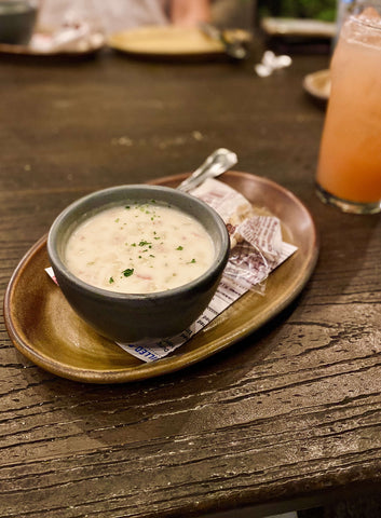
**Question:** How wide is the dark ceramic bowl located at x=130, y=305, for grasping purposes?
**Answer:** 10.7 cm

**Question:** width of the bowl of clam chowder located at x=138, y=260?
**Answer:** 12.0 cm

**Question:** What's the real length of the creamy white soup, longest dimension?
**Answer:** 10.2 cm

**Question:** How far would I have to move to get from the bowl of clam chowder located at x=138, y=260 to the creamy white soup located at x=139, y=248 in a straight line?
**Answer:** 1.3 cm

